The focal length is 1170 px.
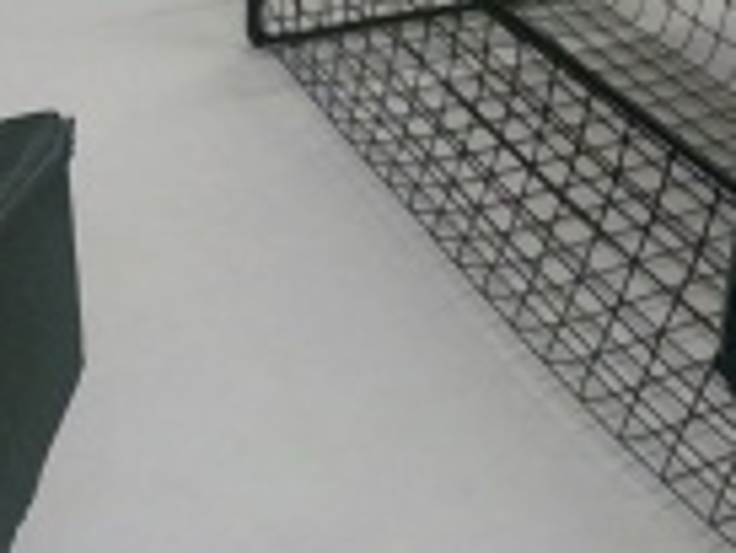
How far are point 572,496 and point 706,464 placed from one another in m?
0.03

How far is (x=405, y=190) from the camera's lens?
340 millimetres

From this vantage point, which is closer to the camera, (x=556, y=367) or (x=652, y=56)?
(x=556, y=367)

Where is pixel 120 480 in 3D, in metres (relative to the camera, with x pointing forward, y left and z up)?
(0.245, 0.052, -0.043)

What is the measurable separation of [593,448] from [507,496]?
2.6 centimetres

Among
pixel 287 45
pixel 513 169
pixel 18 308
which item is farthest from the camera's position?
pixel 287 45

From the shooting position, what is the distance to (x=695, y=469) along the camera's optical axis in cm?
25.9

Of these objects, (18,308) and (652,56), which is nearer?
(18,308)

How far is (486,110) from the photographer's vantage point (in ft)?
1.24

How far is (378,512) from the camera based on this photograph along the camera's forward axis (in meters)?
0.24

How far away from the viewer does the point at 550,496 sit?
0.25 meters

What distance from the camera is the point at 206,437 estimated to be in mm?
257

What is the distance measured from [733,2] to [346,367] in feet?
0.86

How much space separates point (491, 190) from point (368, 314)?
70 millimetres

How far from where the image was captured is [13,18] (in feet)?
1.33

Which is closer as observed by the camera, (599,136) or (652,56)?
(599,136)

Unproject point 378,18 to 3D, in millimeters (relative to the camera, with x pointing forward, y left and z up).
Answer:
(423, -4, 94)

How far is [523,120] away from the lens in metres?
0.37

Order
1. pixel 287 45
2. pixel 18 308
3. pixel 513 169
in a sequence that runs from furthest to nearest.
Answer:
pixel 287 45 > pixel 513 169 > pixel 18 308

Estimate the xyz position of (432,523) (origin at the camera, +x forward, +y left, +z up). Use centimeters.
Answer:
(24.4, -1.3, -5.1)

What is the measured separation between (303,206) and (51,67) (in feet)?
0.37

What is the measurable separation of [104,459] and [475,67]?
0.21 m

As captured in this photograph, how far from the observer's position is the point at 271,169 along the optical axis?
34.3cm
